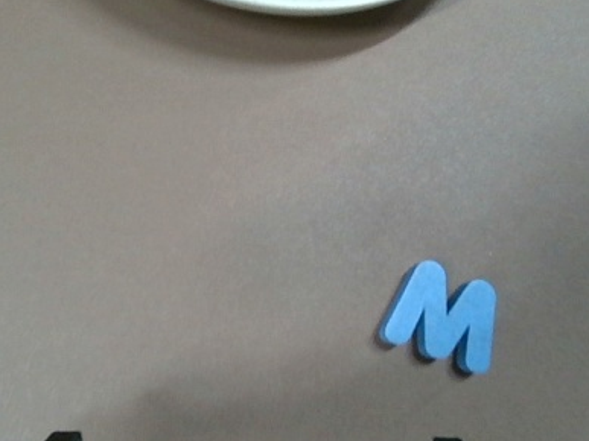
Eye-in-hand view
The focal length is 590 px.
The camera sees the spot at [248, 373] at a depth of 192 mm.
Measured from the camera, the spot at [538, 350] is 210 mm away.
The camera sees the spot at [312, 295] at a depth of 202 mm.
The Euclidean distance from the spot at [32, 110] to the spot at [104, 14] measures 44 mm.
